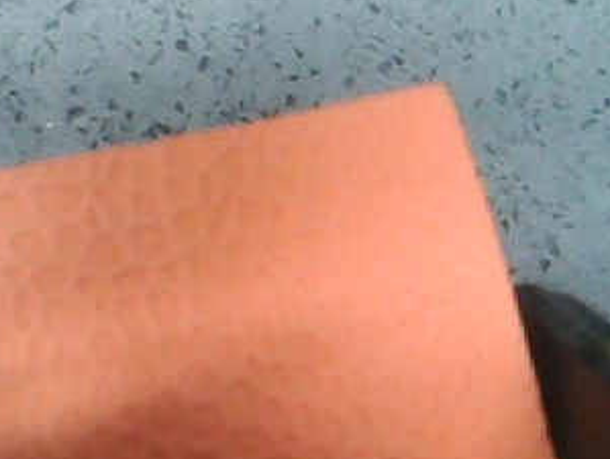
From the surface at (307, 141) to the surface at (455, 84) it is 8 centimetres.
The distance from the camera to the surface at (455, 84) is 18 centimetres.
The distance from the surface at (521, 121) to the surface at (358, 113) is 8 centimetres.
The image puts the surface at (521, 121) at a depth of 18 centimetres.
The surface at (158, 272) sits 10 centimetres from the camera.
